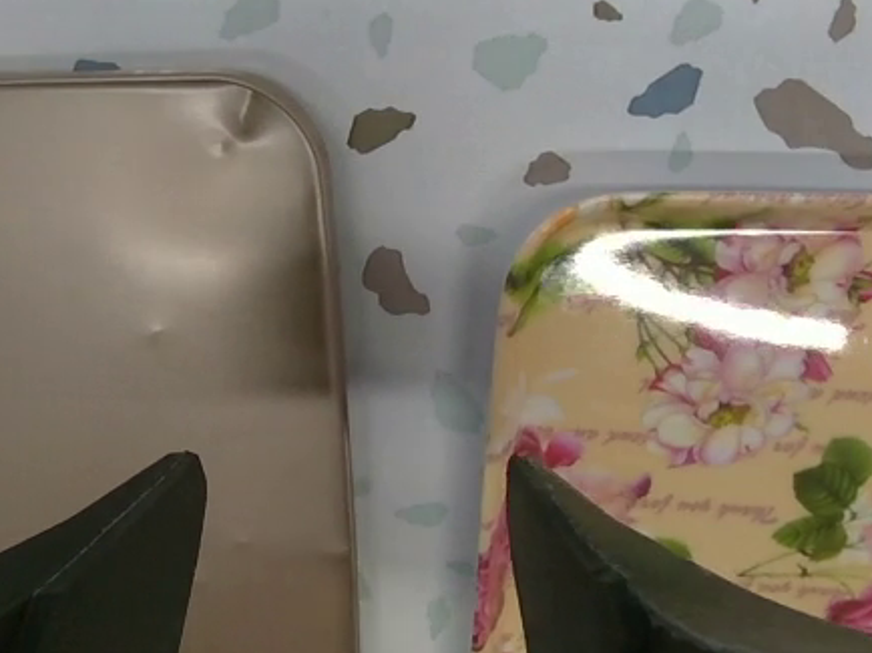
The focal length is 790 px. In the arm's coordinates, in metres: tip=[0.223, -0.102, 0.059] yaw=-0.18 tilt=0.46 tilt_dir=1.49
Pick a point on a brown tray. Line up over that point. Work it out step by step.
Brown tray: at (21, 376)
Where the gripper would land: (369, 368)
Offset right in the picture ≈ -0.087 m
Offset up in the picture ≈ -0.003 m
Picture right, in the arm's axes = (cos(yaw), sin(yaw)) = (cos(-0.18), sin(-0.18)) = (0.984, -0.179)
Picture up, in the arm's axes = (-sin(yaw), cos(yaw)) = (0.179, 0.984)
Move = offset right × picture right + offset up × picture up = -0.087 × (0.984, -0.179) + (-0.003) × (0.179, 0.984) = (-0.086, 0.013) m
New position = tip + move = (0.223, -0.102) + (-0.086, 0.013) = (0.137, -0.089) m
Distance to move = √((-0.086)² + 0.013²) = 0.087 m
Already lined up (within 0.02 m)? 0.087 ≥ 0.02, so no
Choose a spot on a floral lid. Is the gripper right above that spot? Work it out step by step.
Floral lid: at (784, 457)
Where the gripper would land: (369, 368)
Offset right in the picture ≈ 0.104 m
Offset up in the picture ≈ -0.021 m
Picture right, in the arm's axes = (cos(yaw), sin(yaw)) = (cos(-0.18), sin(-0.18)) = (0.984, -0.179)
Picture up, in the arm's axes = (-sin(yaw), cos(yaw)) = (0.179, 0.984)
Move = offset right × picture right + offset up × picture up = 0.104 × (0.984, -0.179) + (-0.021) × (0.179, 0.984) = (0.099, -0.039) m
New position = tip + move = (0.223, -0.102) + (0.099, -0.039) = (0.322, -0.141) m
Distance to move = √(0.099² + (-0.039)²) = 0.106 m
Lined up (within 0.02 m)? 0.106 ≥ 0.02, so no
